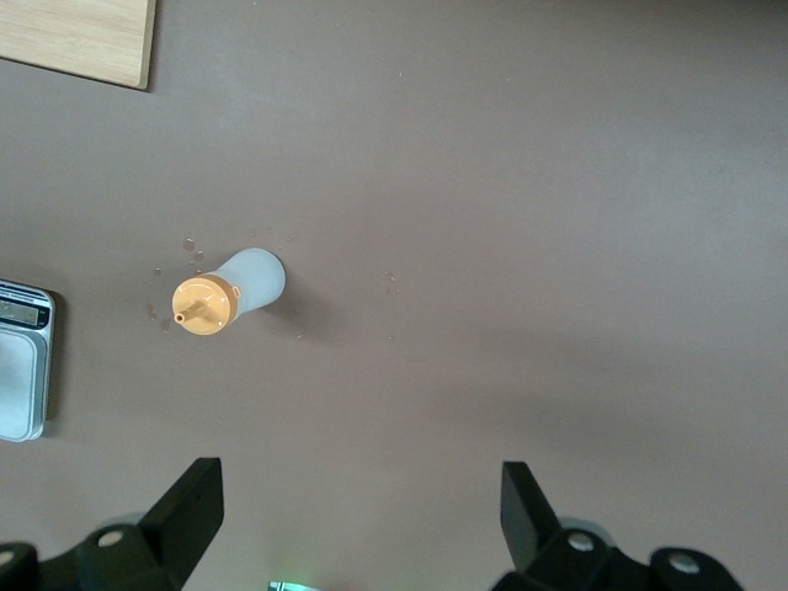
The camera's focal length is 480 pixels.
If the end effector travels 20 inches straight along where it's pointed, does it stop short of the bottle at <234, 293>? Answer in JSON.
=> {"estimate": false}
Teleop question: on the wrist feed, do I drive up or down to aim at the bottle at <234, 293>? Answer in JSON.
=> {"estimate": "up"}
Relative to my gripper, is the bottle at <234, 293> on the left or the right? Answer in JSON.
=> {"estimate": "left"}
